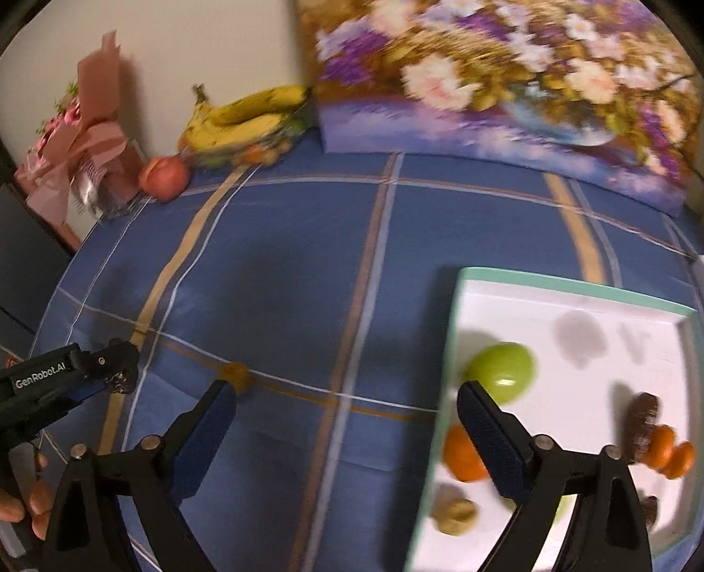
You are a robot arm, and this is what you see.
> How far away does the surface at 114,372 sit from the point where this was shot (millimetres)?
roughly 146 mm
> What's nearer the camera in this picture, the surface at 483,361 or the surface at 529,277?
the surface at 483,361
> Between the surface at 276,326 and the surface at 339,180, which is nearer the lens?
the surface at 276,326
> how far is the surface at 529,277 from the surface at 339,180 in real life
In millimetres, please.
roughly 225 mm
> What is the true 3D distance from the surface at 114,372 to the surface at 483,361 (millimetres)?
roughly 250 mm
> What's the camera's distance to the surface at 388,258 (millimetres)?
roughly 238 mm
> Quick check: how far is the surface at 141,100 from the surface at 388,258 (millimetres)?
roughly 593 mm
> How far does the camera sit from the surface at 141,100 (millimetres)?
roughly 362 mm
